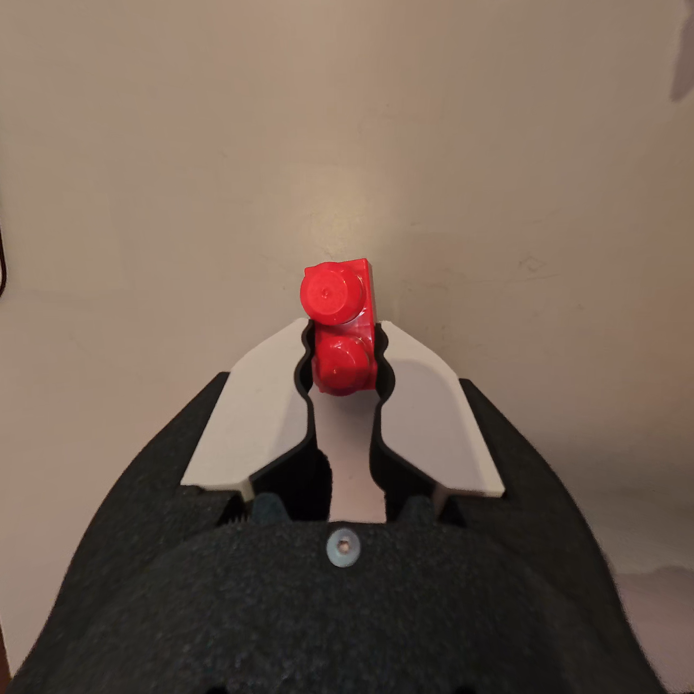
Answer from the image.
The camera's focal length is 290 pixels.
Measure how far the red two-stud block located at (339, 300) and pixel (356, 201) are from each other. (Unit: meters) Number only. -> 0.108
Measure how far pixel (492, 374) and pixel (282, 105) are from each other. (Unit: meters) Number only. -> 0.229
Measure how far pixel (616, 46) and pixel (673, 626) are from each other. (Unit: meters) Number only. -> 0.412
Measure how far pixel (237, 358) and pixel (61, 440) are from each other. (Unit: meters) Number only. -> 0.149
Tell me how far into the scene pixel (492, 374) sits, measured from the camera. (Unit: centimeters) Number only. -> 20.6
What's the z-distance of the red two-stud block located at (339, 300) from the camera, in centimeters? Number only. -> 12.1
